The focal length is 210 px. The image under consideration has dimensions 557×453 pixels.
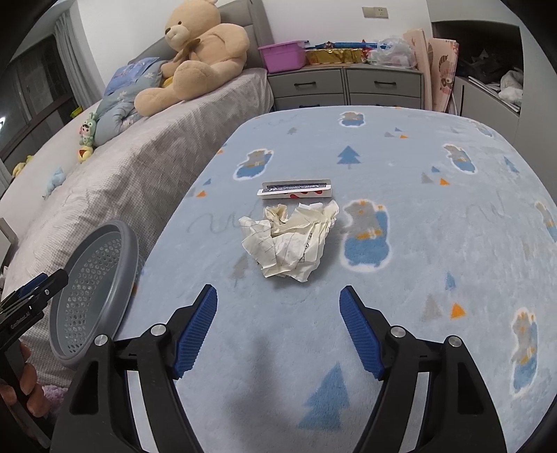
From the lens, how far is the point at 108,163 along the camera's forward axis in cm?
44.7

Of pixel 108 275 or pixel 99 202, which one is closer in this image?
pixel 108 275

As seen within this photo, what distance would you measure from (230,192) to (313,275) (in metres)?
0.173

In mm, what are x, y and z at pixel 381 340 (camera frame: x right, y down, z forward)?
(40, 42, 69)

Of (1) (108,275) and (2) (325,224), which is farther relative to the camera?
(1) (108,275)

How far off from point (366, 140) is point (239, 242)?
0.855ft

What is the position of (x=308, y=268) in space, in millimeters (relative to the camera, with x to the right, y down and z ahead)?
(23, 28, 168)

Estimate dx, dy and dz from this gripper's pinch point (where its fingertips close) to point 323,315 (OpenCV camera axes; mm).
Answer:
(34, 28, 29)

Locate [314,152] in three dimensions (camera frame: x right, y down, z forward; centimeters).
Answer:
(5.5, -12.5, 31.2)

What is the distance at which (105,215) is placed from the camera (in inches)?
15.63

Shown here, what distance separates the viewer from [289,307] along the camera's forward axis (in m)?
0.169

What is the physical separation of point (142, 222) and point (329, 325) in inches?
21.60

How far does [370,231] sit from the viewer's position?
7.79 inches

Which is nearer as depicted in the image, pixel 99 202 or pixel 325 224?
pixel 325 224

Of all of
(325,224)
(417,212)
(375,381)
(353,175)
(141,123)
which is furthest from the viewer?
(141,123)

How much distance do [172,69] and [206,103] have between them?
33.16 inches

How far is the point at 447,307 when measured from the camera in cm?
12.9

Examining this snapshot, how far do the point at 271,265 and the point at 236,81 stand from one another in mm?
1084

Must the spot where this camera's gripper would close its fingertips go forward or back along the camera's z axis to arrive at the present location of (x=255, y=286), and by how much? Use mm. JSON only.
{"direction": "forward", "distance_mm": 59}

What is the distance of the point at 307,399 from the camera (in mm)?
118

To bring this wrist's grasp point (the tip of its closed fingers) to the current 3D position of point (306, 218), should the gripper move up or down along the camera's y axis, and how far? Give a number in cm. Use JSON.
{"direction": "up", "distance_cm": 4.9}

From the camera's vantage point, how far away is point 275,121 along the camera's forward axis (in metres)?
0.439

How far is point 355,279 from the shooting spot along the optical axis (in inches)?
6.73

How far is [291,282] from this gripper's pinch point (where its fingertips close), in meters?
0.056

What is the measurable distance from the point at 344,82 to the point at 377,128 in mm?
936

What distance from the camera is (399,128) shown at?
0.321 metres

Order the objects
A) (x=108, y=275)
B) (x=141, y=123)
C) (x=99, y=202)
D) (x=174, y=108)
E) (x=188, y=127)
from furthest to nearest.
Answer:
1. (x=141, y=123)
2. (x=174, y=108)
3. (x=188, y=127)
4. (x=99, y=202)
5. (x=108, y=275)
